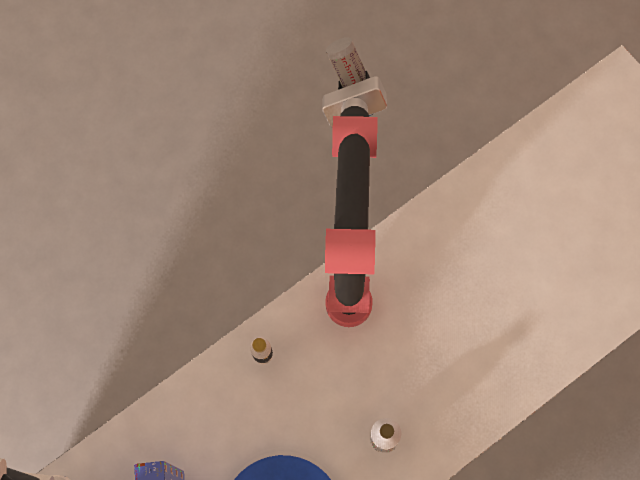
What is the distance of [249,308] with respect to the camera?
3.207m

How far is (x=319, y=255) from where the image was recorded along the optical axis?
10.651ft

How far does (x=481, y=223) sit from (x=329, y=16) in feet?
3.882

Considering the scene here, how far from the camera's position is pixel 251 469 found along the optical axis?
2383 mm

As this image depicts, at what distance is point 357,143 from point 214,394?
0.694 metres

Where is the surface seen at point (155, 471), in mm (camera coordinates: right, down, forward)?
(-318, 448, 2123)

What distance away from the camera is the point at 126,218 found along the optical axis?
10.794 ft

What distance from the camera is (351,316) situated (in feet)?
8.052

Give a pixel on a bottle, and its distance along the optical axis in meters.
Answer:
(385,435), 2.266 meters

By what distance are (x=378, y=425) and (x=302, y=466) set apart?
208mm

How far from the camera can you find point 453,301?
8.184 ft

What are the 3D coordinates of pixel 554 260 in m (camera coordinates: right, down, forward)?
(0.538, 0.047, 2.516)

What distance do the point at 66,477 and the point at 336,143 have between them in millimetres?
944

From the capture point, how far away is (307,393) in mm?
2444

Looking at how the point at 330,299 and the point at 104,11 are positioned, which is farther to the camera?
the point at 104,11

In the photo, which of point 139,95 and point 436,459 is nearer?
point 436,459

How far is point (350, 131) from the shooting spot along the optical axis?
7.039ft

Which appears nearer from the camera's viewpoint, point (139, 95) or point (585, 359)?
point (585, 359)
